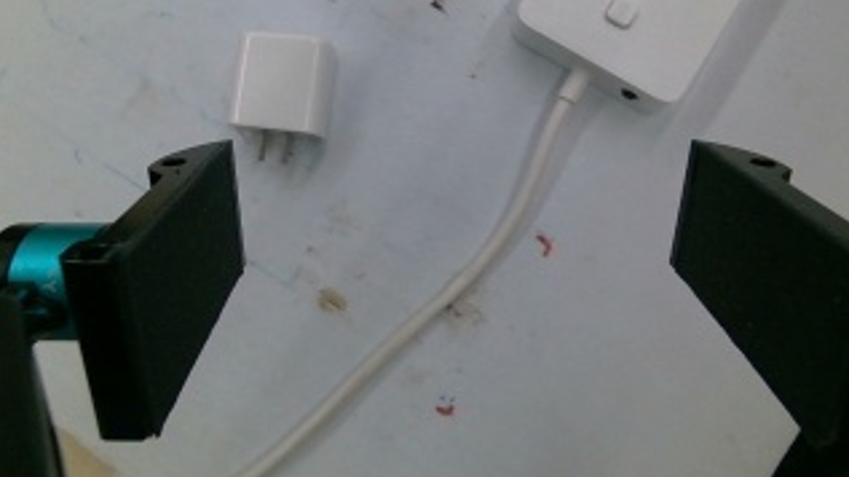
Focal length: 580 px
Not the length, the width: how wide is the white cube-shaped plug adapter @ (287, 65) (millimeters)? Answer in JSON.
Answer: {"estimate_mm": 46}
